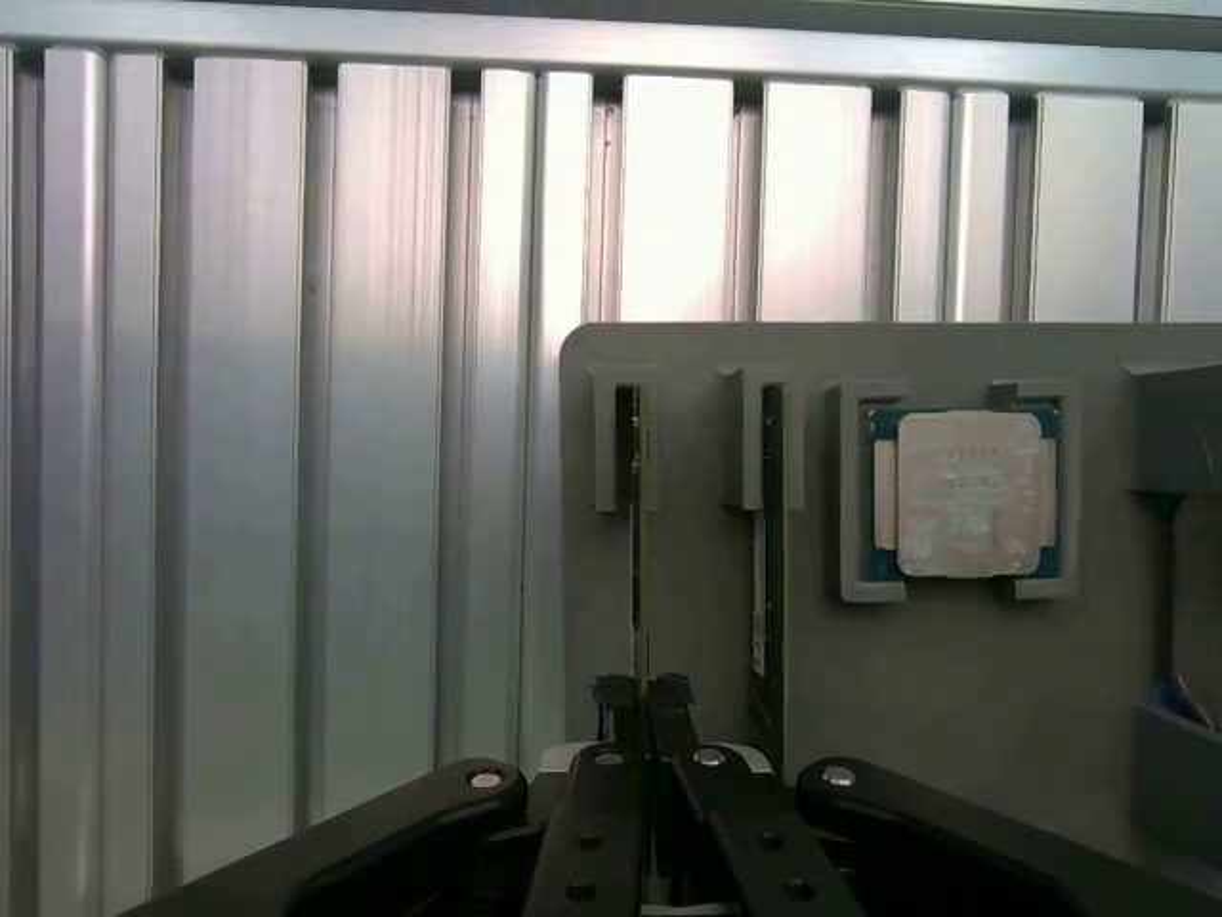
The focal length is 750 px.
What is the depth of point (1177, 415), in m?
0.194
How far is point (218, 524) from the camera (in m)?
0.211
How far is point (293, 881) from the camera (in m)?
0.078
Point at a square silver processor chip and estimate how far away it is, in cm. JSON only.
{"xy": [974, 478], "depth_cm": 19.5}
